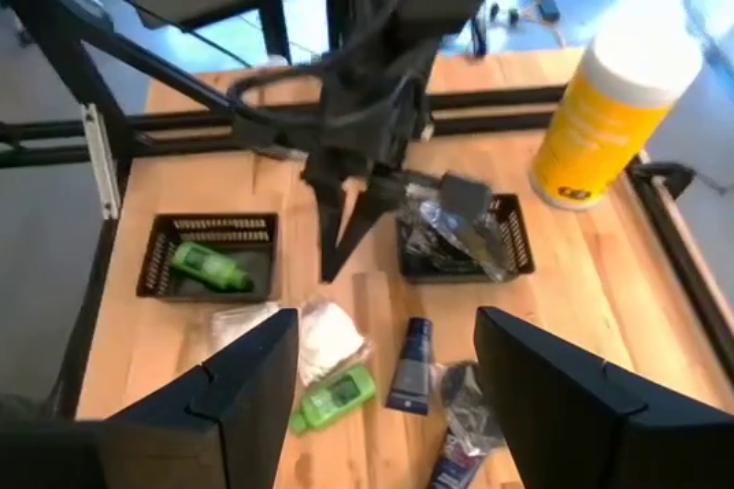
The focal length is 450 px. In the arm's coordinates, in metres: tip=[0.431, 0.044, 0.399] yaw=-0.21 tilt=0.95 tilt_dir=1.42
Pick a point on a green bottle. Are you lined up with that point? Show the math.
Green bottle: at (330, 402)
Spot straight below the gripper: (392, 487)
Offset right in the picture: about -0.061 m
Offset up in the picture: about 0.077 m
Picture right, in the arm's axes = (cos(yaw), sin(yaw)) = (cos(-0.21), sin(-0.21)) = (0.978, -0.208)
Picture up, in the arm's axes = (-sin(yaw), cos(yaw)) = (0.208, 0.978)
Move = offset right * picture right + offset up * picture up = -0.061 * (0.978, -0.208) + 0.077 * (0.208, 0.978) = (-0.044, 0.088) m
Target = tip + move = (0.431, 0.044) + (-0.044, 0.088) = (0.387, 0.132) m
Distance to move = sqrt((-0.044)^2 + 0.088^2) = 0.098 m
Lined up (within 0.02 m)? 0.098 >= 0.02, so no
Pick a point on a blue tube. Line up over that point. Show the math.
Blue tube: at (408, 389)
Spot straight below the gripper: (392, 487)
Offset right in the picture: about 0.021 m
Offset up in the picture: about 0.093 m
Picture right, in the arm's axes = (cos(yaw), sin(yaw)) = (cos(-0.21), sin(-0.21)) = (0.978, -0.208)
Picture up, in the arm's axes = (-sin(yaw), cos(yaw)) = (0.208, 0.978)
Move = offset right * picture right + offset up * picture up = 0.021 * (0.978, -0.208) + 0.093 * (0.208, 0.978) = (0.040, 0.087) m
Target = tip + move = (0.431, 0.044) + (0.040, 0.087) = (0.471, 0.131) m
Distance to move = sqrt(0.040^2 + 0.087^2) = 0.096 m
Already lined up (within 0.02 m)? 0.096 >= 0.02, so no
